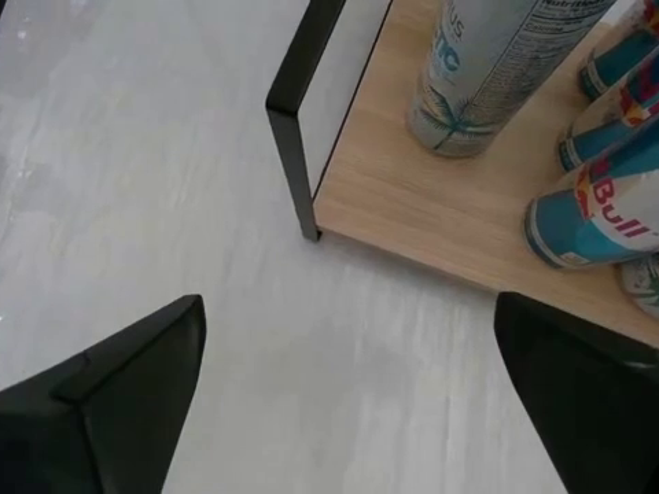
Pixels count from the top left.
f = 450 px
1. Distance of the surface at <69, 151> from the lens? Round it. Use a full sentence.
Seen from the camera, the surface at <69, 151> lies at a depth of 0.33 m.
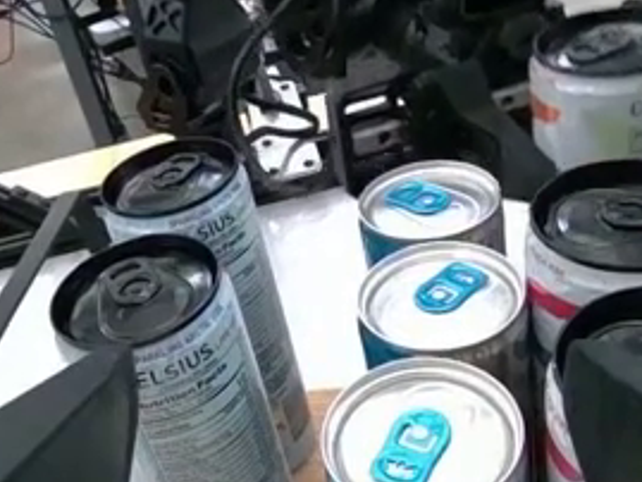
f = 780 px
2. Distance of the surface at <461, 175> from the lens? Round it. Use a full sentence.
Seen from the camera, the surface at <461, 175> lies at a depth of 0.30 m.
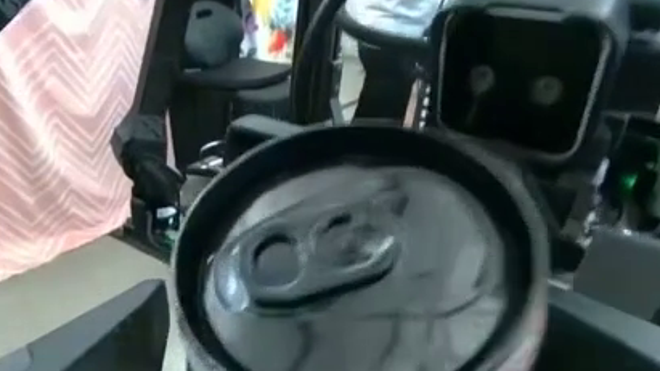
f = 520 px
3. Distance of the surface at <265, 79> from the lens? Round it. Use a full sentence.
Seen from the camera, the surface at <265, 79> lies at a depth of 2.51 m.
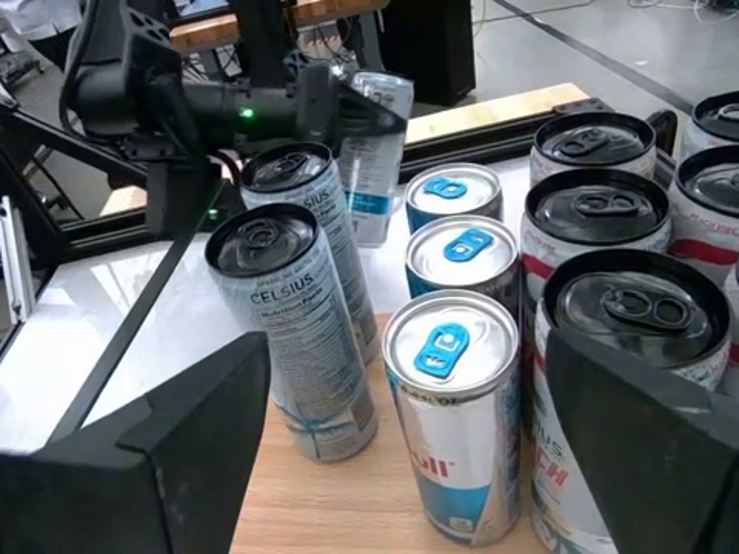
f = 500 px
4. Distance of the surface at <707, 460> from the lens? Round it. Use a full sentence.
Seen from the camera, the surface at <707, 460> lies at a depth of 0.06 m.
